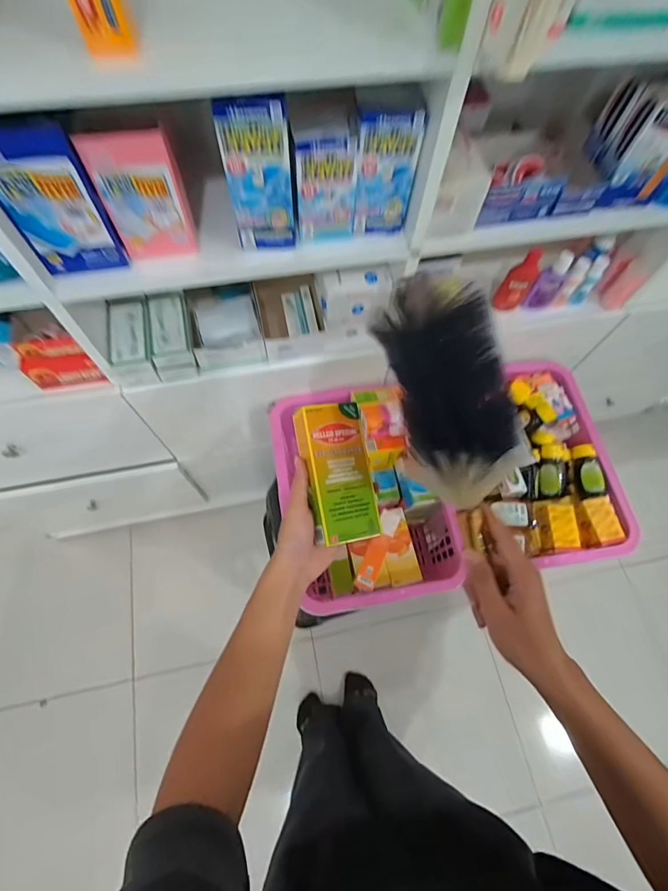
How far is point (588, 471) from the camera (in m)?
0.782
